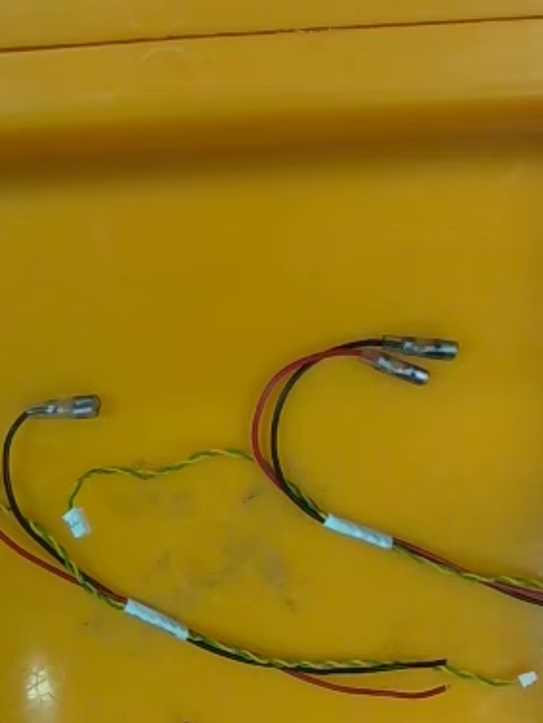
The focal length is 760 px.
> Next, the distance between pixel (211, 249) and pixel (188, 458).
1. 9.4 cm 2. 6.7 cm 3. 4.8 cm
2
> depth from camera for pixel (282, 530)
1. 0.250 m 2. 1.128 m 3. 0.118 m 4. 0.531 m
1
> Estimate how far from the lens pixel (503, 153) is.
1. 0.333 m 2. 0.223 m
2
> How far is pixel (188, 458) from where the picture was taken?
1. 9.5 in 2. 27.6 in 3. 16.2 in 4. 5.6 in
1
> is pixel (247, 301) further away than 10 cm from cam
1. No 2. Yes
2
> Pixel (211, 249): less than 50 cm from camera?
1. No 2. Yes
2
